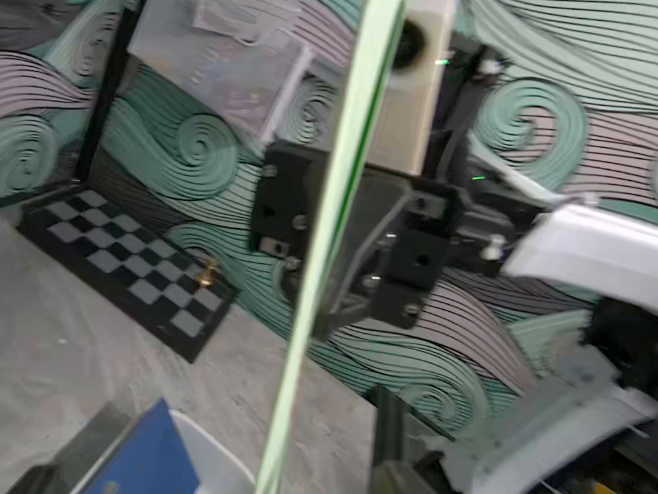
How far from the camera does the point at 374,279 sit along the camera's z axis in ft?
0.768

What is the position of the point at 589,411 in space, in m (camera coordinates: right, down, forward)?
(0.228, 0.140, 0.479)

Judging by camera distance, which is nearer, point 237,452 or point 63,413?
point 63,413

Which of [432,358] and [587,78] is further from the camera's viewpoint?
[432,358]

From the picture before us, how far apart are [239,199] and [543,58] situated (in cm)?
50.0

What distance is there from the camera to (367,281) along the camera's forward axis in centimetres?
23.1

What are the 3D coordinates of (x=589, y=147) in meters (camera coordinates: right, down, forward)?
(0.353, -0.134, 0.731)

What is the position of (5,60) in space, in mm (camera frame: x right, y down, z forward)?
(-468, -257, 536)

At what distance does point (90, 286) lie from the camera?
2.004 ft

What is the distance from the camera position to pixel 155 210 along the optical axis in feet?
2.759

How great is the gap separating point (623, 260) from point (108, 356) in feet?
1.786

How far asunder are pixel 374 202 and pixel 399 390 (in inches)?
28.81

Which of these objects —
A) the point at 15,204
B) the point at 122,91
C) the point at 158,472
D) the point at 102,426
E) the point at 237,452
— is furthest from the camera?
the point at 122,91

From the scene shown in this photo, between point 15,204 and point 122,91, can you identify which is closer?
point 15,204

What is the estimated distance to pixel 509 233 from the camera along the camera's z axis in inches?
13.12

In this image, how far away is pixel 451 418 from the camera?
2.902 ft

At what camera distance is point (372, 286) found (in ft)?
0.767

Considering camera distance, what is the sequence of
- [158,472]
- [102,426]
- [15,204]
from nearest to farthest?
[158,472]
[102,426]
[15,204]

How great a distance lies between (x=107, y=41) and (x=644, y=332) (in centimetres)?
83.5

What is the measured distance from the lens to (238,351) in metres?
0.712

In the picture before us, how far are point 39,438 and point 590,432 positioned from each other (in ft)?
1.786

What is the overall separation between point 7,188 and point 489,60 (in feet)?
2.478

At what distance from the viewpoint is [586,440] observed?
0.490 meters
